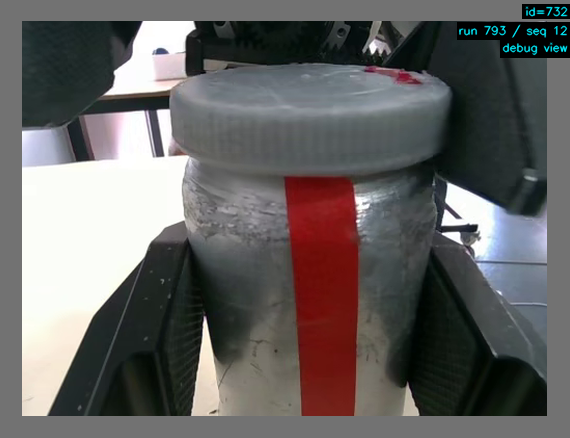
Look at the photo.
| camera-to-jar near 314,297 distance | 6 cm |
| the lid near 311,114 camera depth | 6 cm |
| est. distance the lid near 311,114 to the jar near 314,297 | 3 cm |
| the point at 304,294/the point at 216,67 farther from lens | The point at 216,67 |
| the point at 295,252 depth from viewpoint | 6 cm |
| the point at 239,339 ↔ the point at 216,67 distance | 8 cm |
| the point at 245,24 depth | 11 cm |
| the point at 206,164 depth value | 6 cm |
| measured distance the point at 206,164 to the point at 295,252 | 2 cm |
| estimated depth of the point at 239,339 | 7 cm |
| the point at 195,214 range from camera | 7 cm |
